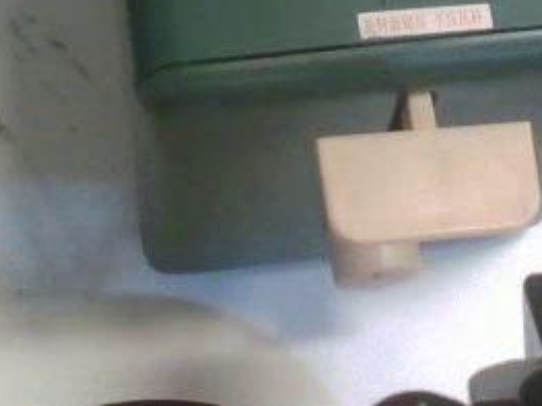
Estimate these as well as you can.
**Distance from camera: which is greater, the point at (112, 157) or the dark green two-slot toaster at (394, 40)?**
the point at (112, 157)

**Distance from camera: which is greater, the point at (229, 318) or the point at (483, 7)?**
the point at (229, 318)

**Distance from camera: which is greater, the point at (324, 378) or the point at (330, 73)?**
the point at (324, 378)

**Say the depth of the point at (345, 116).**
roughly 0.288 metres

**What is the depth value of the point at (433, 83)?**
roughly 0.278 metres

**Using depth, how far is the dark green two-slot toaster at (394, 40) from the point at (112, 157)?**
roughly 0.178 metres

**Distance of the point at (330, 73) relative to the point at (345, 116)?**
roughly 0.020 metres

